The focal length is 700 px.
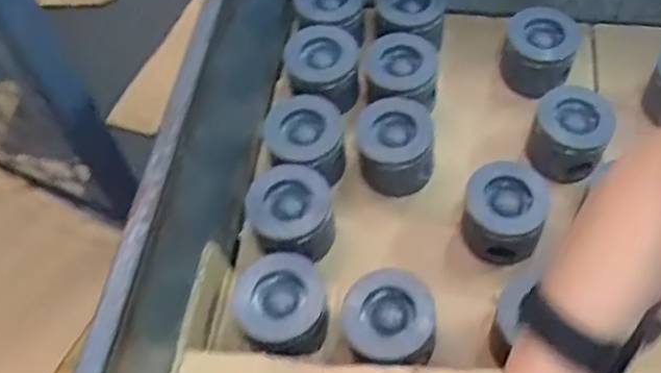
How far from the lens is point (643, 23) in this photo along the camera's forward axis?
963 mm

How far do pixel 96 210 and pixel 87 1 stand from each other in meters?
0.755

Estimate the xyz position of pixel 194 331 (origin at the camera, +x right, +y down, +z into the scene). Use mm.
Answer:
(-125, 134, 680)

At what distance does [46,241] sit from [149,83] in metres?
0.373

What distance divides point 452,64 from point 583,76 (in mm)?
169

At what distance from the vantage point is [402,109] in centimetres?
81.2

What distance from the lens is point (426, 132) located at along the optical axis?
822mm

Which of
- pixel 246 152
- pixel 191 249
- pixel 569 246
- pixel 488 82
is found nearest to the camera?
pixel 569 246

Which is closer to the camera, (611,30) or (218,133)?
(218,133)

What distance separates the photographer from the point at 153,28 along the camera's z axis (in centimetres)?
179.2

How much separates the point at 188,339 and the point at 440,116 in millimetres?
420

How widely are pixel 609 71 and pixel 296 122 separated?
419mm

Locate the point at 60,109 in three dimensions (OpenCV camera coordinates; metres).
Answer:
(-0.307, -0.089, 0.838)

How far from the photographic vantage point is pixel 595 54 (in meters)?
0.893

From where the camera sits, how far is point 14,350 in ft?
3.524

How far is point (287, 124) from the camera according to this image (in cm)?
82.4

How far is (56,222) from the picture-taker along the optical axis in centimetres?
116.9

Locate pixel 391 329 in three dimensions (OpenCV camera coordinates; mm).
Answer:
(59, 137, 680)

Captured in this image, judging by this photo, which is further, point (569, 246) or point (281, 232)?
point (281, 232)

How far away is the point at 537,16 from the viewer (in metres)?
0.882

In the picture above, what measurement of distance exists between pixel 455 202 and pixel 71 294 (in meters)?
0.635

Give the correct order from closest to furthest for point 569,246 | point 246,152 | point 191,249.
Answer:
point 569,246
point 191,249
point 246,152

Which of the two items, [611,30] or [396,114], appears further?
[611,30]
